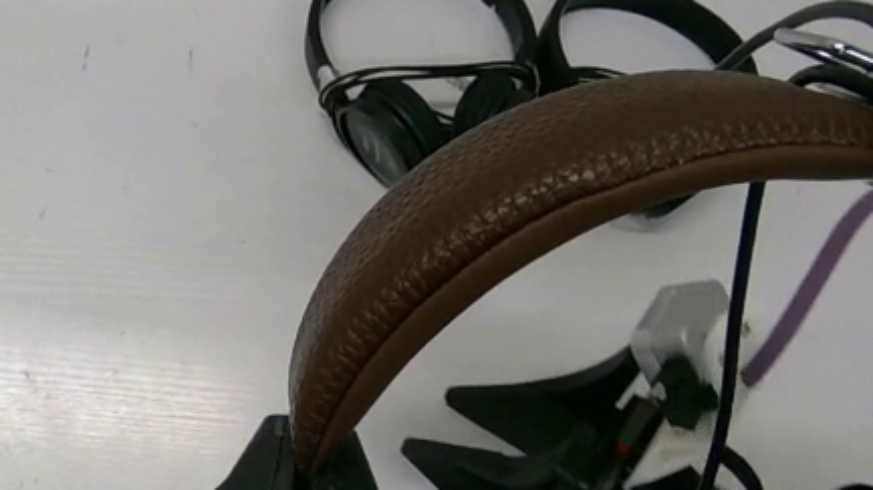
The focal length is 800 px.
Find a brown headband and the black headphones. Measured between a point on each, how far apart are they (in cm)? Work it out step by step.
Brown headband: at (583, 156), depth ~ 9.7 cm
Black headphones: at (388, 126), depth ~ 44.5 cm
Difference across the image ~ 10.2 cm
Depth difference = 44.5 - 9.7 = 34.8 cm
Straight-line distance = sqrt(difference across the image**2 + depth difference**2) = sqrt(10.2**2 + 34.8**2) = 36.3 cm
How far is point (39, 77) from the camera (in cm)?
48.1
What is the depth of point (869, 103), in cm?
10.3
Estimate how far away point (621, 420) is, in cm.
33.7
